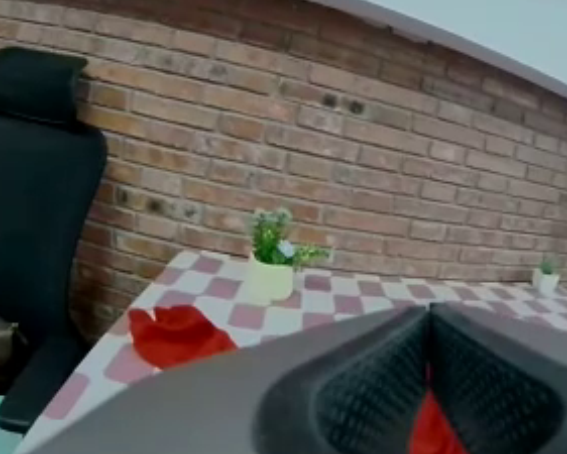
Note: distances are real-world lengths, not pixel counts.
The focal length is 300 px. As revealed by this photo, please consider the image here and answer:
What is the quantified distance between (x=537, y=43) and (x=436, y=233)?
62.2 cm

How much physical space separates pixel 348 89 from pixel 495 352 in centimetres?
76.6

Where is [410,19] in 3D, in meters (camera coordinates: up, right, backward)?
(0.469, 0.252, -0.547)

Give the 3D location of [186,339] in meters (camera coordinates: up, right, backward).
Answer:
(-0.170, -0.152, -0.499)

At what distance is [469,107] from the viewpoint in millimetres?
699

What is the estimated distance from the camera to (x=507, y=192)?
0.758 m

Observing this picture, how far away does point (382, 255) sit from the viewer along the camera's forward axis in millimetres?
837

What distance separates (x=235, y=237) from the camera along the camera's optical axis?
2.787ft

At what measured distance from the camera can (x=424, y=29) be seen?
1.862 feet

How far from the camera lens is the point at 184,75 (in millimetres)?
752

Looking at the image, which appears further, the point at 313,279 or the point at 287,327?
the point at 313,279

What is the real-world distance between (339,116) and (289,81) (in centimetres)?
15.4

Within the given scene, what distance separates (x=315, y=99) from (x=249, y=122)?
0.174m

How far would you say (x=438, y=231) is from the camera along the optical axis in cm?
80.7

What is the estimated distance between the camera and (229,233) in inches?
33.38

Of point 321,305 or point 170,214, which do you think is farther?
point 170,214

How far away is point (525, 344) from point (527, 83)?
3.276ft

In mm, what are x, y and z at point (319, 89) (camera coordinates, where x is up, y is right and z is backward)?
(341, 74, -730)

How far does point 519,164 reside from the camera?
2.395ft

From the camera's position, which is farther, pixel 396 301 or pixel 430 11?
pixel 396 301

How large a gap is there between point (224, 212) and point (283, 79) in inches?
14.36
